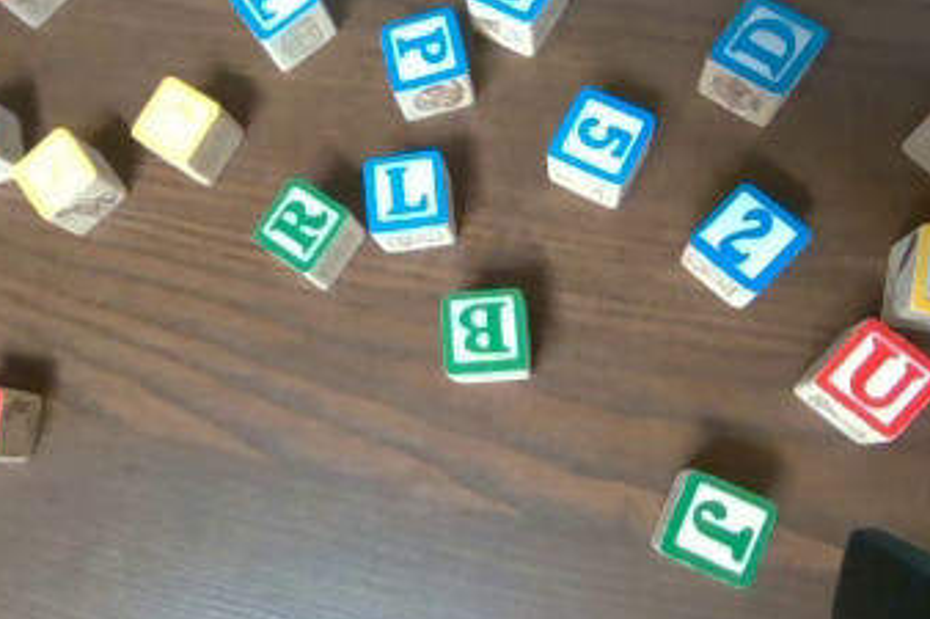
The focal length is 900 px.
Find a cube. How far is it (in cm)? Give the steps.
Pixel: (870, 383)
Edge pixels: (837, 425), (904, 341)
Apparent size = sqrt((904 - 837)^2 + (425 - 341)^2) = 107 px
True size ≈ 3.4 cm
Distance from the camera = focal length * true size / apparent size = 900 * 3.4 / 107 = 28.6 cm
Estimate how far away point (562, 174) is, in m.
0.339
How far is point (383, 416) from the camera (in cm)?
35.7
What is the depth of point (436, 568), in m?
0.342
